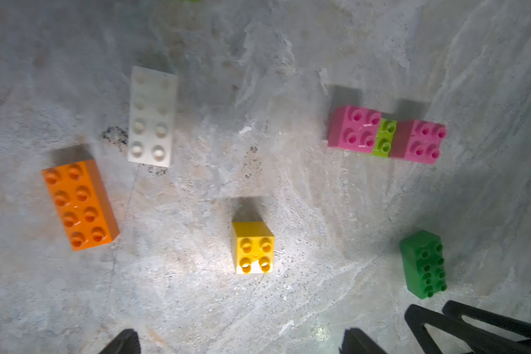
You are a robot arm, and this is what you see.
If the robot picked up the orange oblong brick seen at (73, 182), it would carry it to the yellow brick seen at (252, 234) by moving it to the right in the frame.
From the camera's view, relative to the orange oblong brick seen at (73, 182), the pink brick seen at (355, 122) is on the right.
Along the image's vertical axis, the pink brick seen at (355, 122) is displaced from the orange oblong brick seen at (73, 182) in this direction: up.
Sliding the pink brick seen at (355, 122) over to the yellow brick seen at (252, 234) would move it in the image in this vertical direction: down.
